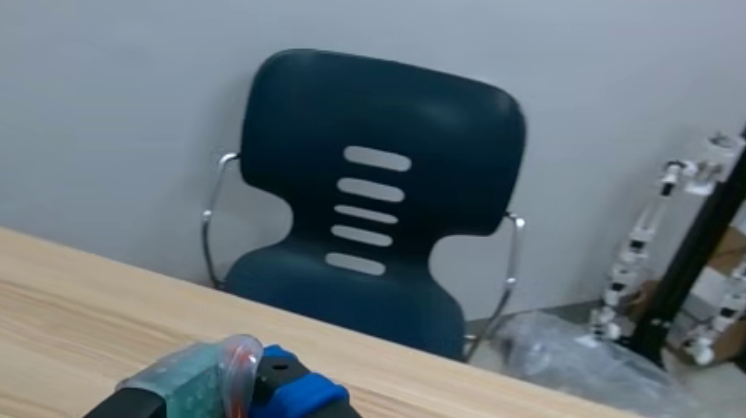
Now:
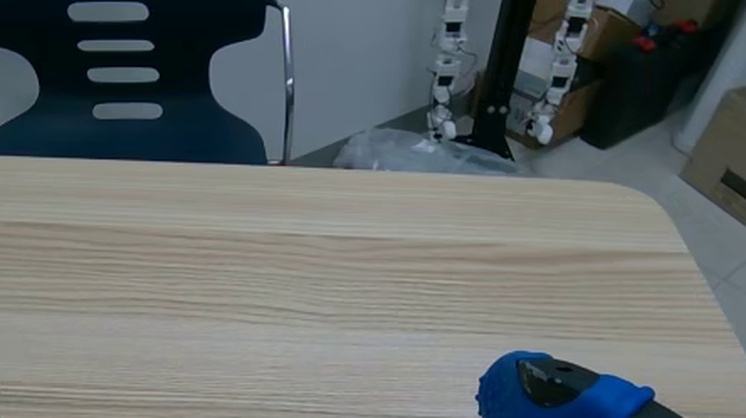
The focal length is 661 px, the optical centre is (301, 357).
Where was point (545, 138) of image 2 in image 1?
[703, 360]
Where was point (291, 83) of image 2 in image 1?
[512, 281]
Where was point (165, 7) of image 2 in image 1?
[419, 196]
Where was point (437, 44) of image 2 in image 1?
[617, 255]
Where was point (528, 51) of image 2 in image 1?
[703, 278]
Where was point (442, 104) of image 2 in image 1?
[609, 306]
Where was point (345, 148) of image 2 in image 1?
[509, 323]
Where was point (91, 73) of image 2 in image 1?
[335, 228]
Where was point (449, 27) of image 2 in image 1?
[633, 244]
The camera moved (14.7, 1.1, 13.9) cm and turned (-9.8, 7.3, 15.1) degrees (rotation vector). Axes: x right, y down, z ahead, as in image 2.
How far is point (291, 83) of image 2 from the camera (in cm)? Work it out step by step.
Match in image 1: (512, 281)
Lens distortion: small
Without the rotation = (512, 281) rotated by (9.8, -7.3, -15.1) degrees = (388, 125)
Parallax in x = 388 − 291 = 97 px
Pixels from centre = 388 − 301 = 87 px
Depth = (focal length × move right − pixels from centre × move ahead) / parallax = (661 × 14.7 − 87 × 13.9) / 97 = (9716.7 − 1209.3) / 97 = 8507.4 / 97 = 87.7 cm
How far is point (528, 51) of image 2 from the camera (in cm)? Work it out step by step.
Match in image 1: (703, 278)
Lens distortion: small
Without the rotation = (703, 278) rotated by (9.8, -7.3, -15.1) degrees = (564, 79)
Parallax in x = 564 − 528 = 36 px
Pixels from centre = 564 − 301 = 263 px
Depth = (focal length × move right − pixels from centre × move ahead) / parallax = (661 × 14.7 − 263 × 13.9) / 36 = (9716.7 − 3655.7) / 36 = 6061 / 36 = 168.4 cm
